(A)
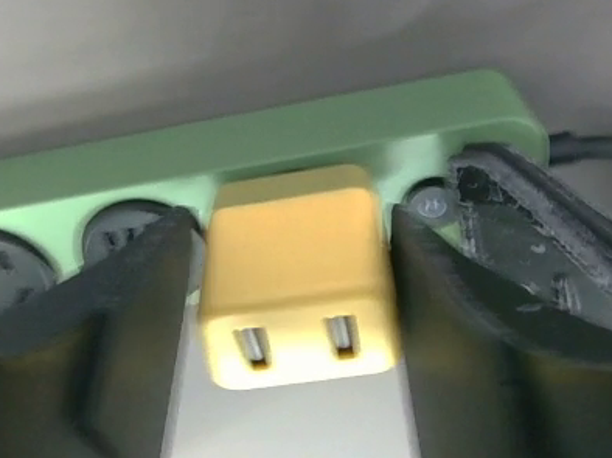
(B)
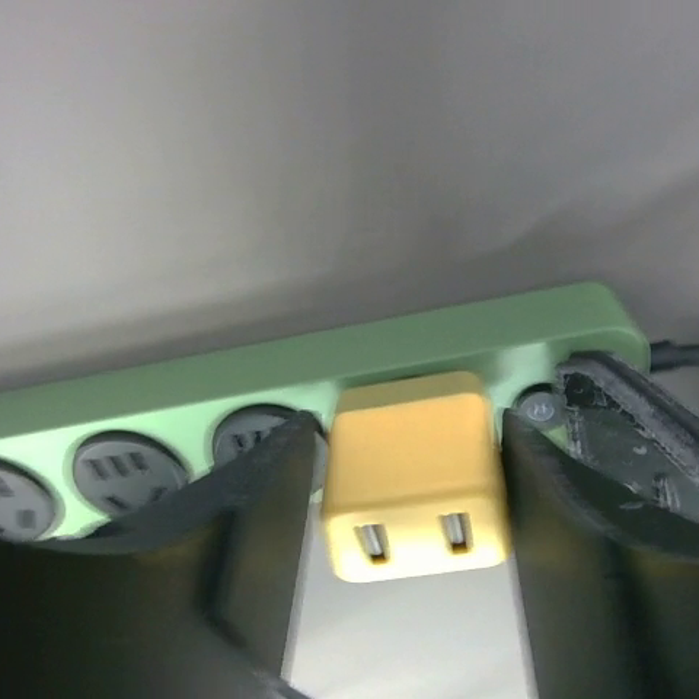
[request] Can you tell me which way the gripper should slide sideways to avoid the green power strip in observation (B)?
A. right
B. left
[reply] B
